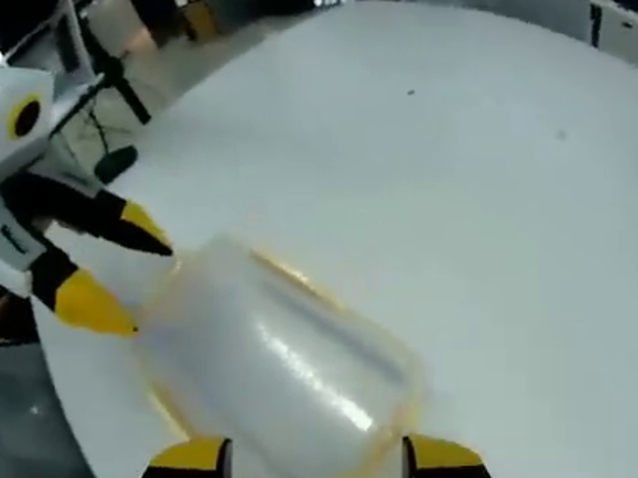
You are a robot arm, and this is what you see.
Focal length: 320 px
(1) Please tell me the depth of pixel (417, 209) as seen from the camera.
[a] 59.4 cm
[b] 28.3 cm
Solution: b
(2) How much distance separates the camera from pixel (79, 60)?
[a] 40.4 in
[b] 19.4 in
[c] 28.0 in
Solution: b
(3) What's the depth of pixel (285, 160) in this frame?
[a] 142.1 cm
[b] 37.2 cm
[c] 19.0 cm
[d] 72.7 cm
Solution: b
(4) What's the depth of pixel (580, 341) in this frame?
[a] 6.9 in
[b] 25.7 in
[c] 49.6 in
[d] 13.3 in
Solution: a
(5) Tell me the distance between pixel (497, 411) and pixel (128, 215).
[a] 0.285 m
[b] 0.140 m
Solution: a
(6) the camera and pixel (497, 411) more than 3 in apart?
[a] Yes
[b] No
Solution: a
